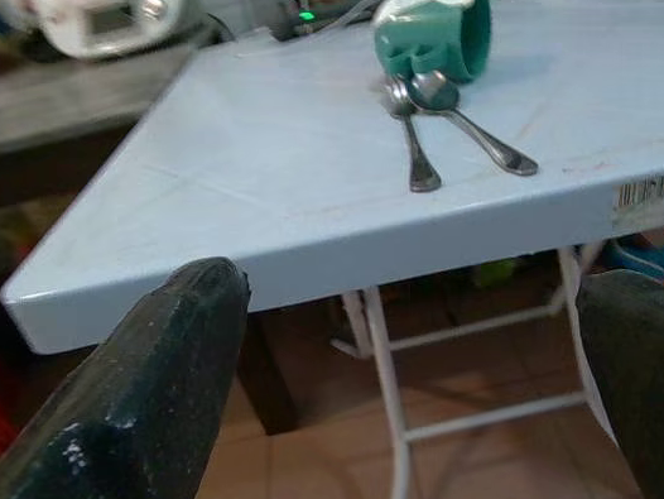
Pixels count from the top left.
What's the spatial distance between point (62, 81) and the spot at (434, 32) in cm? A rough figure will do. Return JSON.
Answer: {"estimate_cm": 75}
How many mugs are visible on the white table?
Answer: One mug
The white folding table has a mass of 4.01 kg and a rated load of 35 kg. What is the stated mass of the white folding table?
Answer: The stated mass of the white folding table is 4.01 kg.
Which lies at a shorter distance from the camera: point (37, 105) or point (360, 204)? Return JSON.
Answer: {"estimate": "point (360, 204)"}
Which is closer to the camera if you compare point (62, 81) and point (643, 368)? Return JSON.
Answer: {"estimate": "point (643, 368)"}
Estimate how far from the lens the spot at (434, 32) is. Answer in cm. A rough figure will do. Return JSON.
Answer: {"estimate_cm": 42}
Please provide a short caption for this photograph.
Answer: Green mug and metal utensils on a white table
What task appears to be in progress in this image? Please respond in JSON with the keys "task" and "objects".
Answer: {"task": "handling or tidying tableware on a table", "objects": ["green mug", "metal utensils"]}
